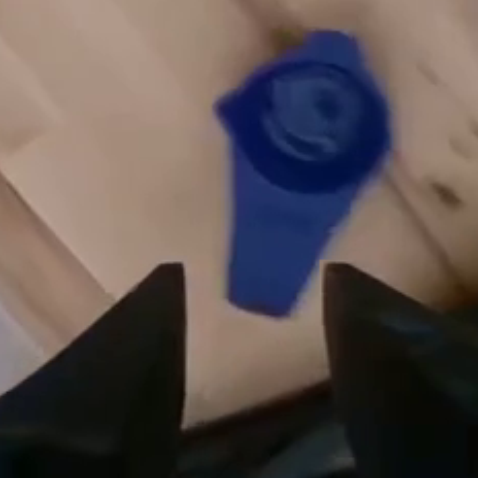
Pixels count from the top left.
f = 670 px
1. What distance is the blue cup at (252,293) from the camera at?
27.2 centimeters
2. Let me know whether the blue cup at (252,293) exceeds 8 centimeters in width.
No
